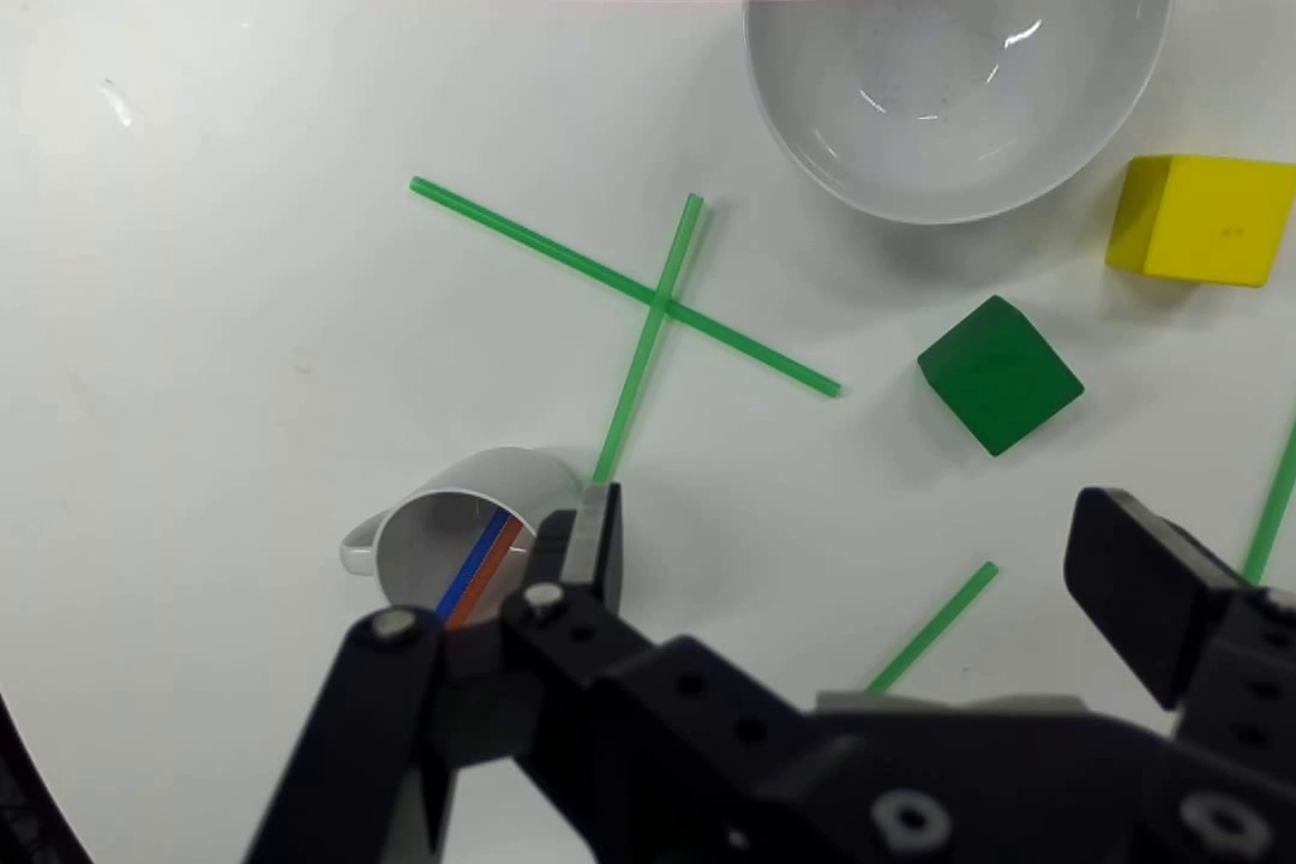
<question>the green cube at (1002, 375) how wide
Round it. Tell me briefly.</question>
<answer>5 centimetres or so.</answer>
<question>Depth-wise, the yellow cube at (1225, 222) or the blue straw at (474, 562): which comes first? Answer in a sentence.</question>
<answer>Pretty sure it's the yellow cube.</answer>
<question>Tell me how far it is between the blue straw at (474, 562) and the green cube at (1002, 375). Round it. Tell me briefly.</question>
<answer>Roughly 28 centimetres.</answer>
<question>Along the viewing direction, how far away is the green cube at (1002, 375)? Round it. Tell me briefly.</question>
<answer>Roughly 37 centimetres from the viewpoint.</answer>
